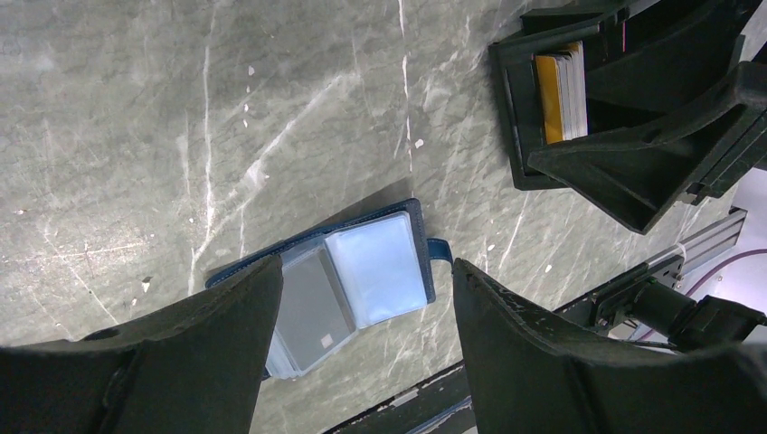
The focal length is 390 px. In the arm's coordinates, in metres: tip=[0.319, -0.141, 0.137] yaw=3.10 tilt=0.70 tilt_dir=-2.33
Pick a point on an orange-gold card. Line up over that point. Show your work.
Orange-gold card: pixel (547, 90)
Going straight down, the gripper lands at: (278, 182)
Gap right in the image ~ 0.175 m
Gap up in the image ~ 0.056 m
Image right, in the arm's axes = (cos(yaw), sin(yaw)) = (cos(3.10), sin(3.10)) = (-0.999, 0.042)
Image up, in the arm's axes = (-sin(yaw), cos(yaw)) = (-0.042, -0.999)
Move = gap right * image right + gap up * image up = 0.175 * (-0.999, 0.042) + 0.056 * (-0.042, -0.999) = (-0.177, -0.049) m
New position = tip + move = (0.319, -0.141) + (-0.177, -0.049) = (0.142, -0.190) m
Distance to move = sqrt((-0.177)**2 + (-0.049)**2) = 0.184 m
Lined up already (within 0.02 m)? 0.184 >= 0.02, so no
